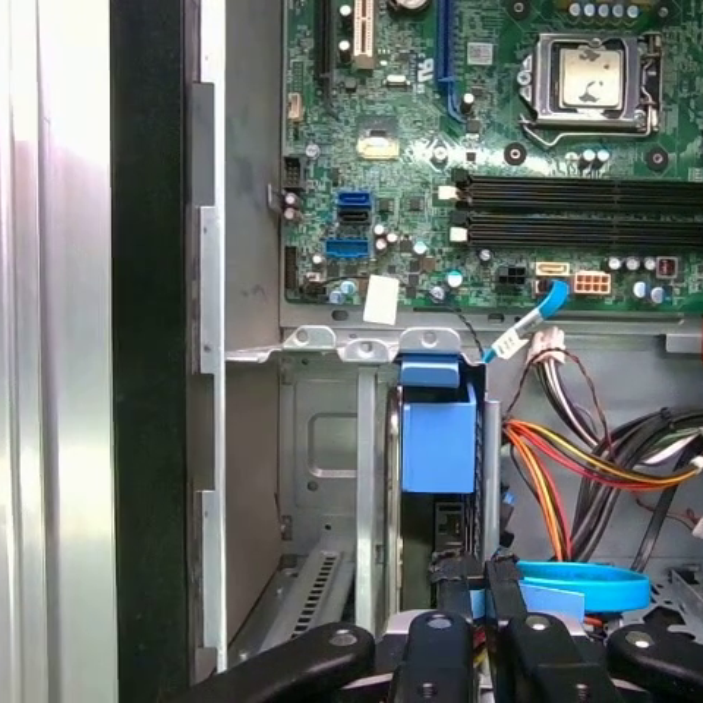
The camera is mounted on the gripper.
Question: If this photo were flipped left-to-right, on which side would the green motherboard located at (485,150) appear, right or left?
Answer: Left.

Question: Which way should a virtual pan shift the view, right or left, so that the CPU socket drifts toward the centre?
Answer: Right.

